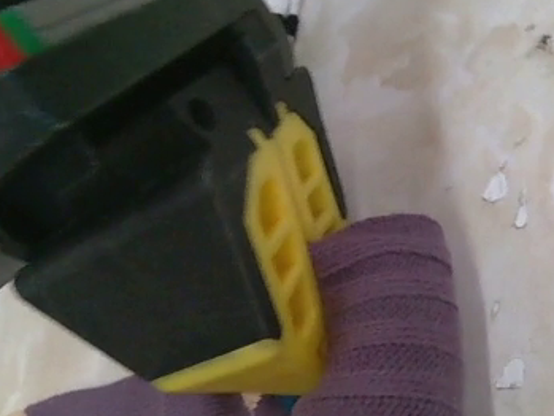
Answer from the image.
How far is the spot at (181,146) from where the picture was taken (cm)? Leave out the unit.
10.6
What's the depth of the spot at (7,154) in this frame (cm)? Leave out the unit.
8.6
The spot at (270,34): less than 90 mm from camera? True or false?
False.
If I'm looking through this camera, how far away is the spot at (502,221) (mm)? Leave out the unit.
149
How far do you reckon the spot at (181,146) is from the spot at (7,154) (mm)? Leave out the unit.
28
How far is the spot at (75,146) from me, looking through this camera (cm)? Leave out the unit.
10.9
